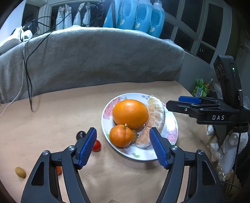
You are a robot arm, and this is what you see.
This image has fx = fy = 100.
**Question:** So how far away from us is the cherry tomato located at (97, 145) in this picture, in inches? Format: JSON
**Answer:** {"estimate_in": 6.4}

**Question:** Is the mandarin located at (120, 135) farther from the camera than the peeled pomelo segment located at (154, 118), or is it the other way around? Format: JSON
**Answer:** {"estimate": "peeled pomelo segment"}

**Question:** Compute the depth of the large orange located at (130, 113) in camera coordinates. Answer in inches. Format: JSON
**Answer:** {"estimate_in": 7.1}

